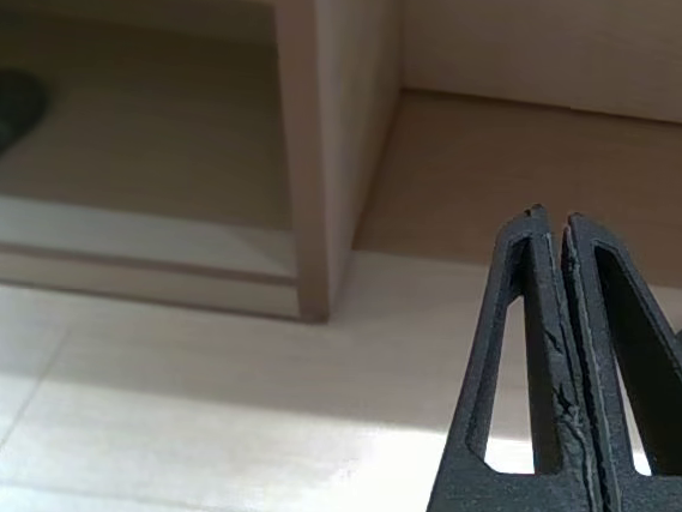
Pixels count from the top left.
How far away from the viewer does point (x=622, y=6) sit? Give it in mm. Just the number.
Answer:
1122
ok so point (x=653, y=235) and point (x=152, y=82), which one is further away from the camera in this shot
Answer:
point (x=152, y=82)
Point (x=185, y=306) — depth? Give it in mm. Just the number.
Answer:
988
